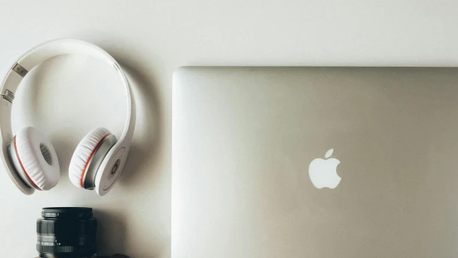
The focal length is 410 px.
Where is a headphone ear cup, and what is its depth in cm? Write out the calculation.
Position in the image: (36, 158)
Edges: (22, 130), (51, 188)
Size in the image = √((51 - 22)² + (188 - 130)²) = 65 px
True size ≈ 7.3 cm
Distance from the camera = focal length × true size / size in the image = 410 × 7.3 / 65 = 46.0 cm
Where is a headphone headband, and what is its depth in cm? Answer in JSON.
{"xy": [34, 61], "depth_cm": 48.7}
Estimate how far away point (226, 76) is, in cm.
48.3
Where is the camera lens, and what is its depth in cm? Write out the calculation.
Position in the image: (66, 232)
Edges: (37, 235), (96, 230)
Size in the image = √((96 - 37)² + (235 - 230)²) = 59 px
True size ≈ 6.5 cm
Distance from the camera = focal length × true size / size in the image = 410 × 6.5 / 59 = 45.2 cm
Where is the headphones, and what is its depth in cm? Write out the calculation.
Position in the image: (39, 148)
Edges: (33, 48), (81, 187)
Size in the image = √((81 - 33)² + (187 - 48)²) = 147 px
True size ≈ 16.5 cm
Distance from the camera = focal length × true size / size in the image = 410 × 16.5 / 147 = 46.0 cm
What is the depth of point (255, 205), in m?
0.476
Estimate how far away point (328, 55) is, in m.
0.503
